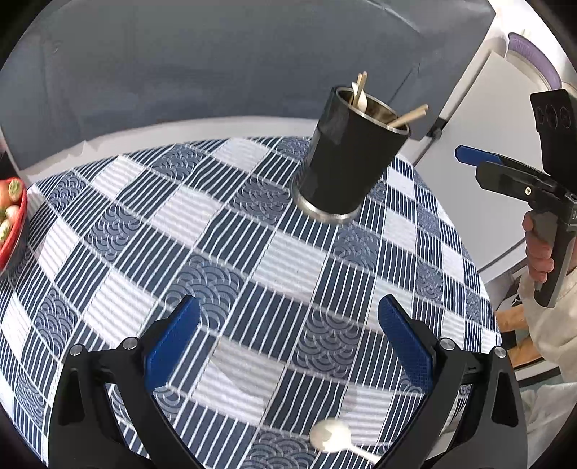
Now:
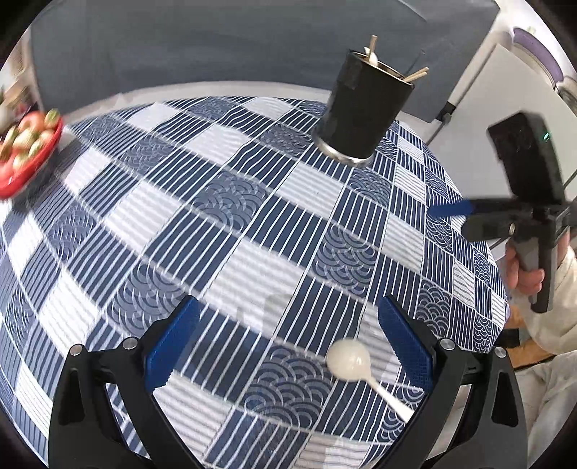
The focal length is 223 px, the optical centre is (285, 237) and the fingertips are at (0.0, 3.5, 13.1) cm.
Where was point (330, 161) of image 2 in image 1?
[311, 223]
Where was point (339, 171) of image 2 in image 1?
[321, 235]
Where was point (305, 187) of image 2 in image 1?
[284, 266]
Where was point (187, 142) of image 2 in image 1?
[153, 215]
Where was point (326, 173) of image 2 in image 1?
[307, 241]
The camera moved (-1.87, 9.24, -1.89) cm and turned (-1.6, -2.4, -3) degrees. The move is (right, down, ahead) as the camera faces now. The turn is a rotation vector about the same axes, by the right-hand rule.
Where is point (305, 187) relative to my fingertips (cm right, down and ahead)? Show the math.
Same point in image 1: (284, 266)
Lens distortion: small
Corrected for the turn = (284, 266) rotated by (1.6, 2.4, 3) degrees = (292, 260)
Parallax in y = 260 − 187 = 73 px
Pixels from centre = 260 − 237 = 23 px
Depth = (focal length × move down − pixels from centre × move ahead) / parallax = (223 × 9.24 − 23 × (-1.89)) / 73 = (2060.52 − (-43.47)) / 73 = 2103.99 / 73 = 28.8 cm
Right of the camera = (x − centre x) × depth / focal length = (305 − 285) × 28.8 / 223 = 2.6 cm
Down from the camera = (y − centre y) × depth / focal length = (187 − 237) × 28.8 / 223 = -6.5 cm
Offset = (right, down, depth) − fingertips = (2.6, -6.5, 28.8) − (0.0, 3.5, 13.1) = (2.6, -10.0, 15.7) cm
Between the fingers? no
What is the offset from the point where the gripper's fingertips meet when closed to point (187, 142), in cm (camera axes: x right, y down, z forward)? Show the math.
Same point in image 1: (153, 215)
Lens distortion: too large to triangulate
Depth ≈ 28.1 cm
Right of the camera ≈ -14.4 cm
Down from the camera ≈ -13.8 cm
Offset = (right, down, depth) − fingertips = (-14.4, -13.8, 28.1) − (0.0, 3.5, 13.1) = (-14.4, -17.3, 15.0) cm
Between the fingers? no
